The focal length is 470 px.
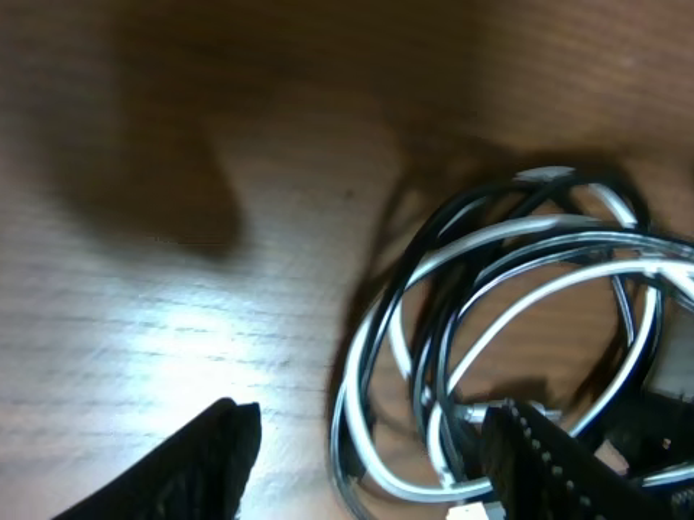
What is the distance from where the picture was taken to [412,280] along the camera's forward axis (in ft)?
0.407

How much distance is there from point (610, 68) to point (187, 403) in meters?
0.148

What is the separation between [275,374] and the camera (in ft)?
0.441

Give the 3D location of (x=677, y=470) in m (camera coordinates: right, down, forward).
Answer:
(0.105, 0.067, 0.142)

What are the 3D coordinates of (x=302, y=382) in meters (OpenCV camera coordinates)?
(-0.013, 0.036, 0.138)

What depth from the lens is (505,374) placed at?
0.519 ft

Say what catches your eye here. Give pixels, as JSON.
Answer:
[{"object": "cables", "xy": [560, 275]}]

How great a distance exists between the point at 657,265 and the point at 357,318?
0.086 m

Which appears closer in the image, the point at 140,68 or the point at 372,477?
the point at 140,68

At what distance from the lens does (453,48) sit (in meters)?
0.112

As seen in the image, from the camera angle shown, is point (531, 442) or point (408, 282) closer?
point (531, 442)

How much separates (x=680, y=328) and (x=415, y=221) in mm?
125

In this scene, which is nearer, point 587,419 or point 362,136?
point 362,136

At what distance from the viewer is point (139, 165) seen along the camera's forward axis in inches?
4.12

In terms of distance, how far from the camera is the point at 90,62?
3.75 inches

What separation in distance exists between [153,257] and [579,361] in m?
0.144

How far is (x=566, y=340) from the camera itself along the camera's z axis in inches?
6.27

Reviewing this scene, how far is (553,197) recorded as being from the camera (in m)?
0.132
